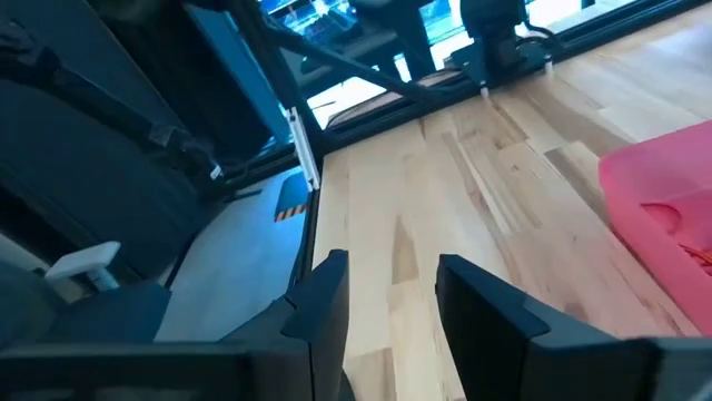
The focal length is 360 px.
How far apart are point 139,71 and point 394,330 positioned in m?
2.676

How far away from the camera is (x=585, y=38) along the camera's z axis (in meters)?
0.603

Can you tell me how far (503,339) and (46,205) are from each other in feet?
7.769

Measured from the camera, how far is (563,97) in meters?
0.528

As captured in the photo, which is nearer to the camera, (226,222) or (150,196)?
(150,196)

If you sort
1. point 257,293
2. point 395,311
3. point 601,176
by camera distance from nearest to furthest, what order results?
point 601,176 → point 395,311 → point 257,293

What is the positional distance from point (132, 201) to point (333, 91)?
1.867 metres

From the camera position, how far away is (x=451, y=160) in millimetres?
519

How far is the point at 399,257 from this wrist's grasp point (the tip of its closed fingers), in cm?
30.9

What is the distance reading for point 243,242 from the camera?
2.291 meters

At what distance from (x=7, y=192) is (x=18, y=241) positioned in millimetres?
237

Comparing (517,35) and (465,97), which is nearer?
(517,35)

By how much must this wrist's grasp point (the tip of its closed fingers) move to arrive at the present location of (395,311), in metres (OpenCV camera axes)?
(0.023, 0.090, 0.250)

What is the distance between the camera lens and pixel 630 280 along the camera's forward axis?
29.0 cm

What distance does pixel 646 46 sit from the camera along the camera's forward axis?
0.544 meters

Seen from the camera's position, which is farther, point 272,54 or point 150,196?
point 150,196

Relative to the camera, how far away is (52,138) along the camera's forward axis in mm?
1889

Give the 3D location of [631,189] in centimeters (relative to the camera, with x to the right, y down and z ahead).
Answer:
(24.7, -1.1, 32.8)

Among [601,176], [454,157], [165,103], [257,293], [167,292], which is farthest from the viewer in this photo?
[165,103]

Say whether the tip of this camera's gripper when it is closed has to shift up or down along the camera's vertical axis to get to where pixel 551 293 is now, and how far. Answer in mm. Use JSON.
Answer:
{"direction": "down", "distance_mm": 60}

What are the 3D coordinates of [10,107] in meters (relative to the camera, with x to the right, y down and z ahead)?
(-1.712, -0.461, 1.750)

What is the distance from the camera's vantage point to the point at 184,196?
8.629ft

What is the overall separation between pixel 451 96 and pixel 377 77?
0.448ft

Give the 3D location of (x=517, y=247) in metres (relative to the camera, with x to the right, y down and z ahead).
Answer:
(0.155, 0.045, 0.359)

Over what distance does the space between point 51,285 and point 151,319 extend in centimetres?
45.0

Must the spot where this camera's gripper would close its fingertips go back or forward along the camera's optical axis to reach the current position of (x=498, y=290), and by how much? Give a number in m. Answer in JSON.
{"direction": "back", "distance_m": 0.032}

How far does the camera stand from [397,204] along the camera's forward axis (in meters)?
0.493
